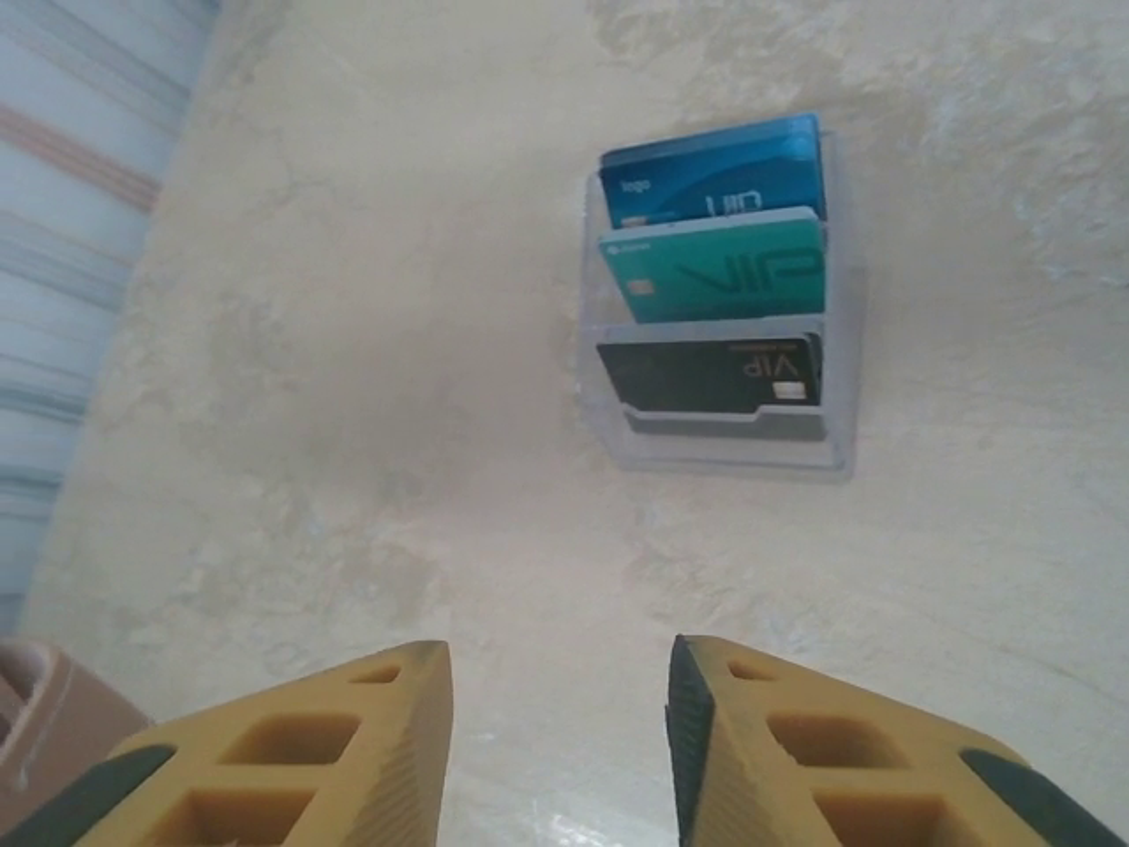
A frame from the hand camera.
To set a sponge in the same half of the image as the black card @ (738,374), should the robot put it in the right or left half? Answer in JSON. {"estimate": "right"}
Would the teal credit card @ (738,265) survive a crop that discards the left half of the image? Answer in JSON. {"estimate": "yes"}
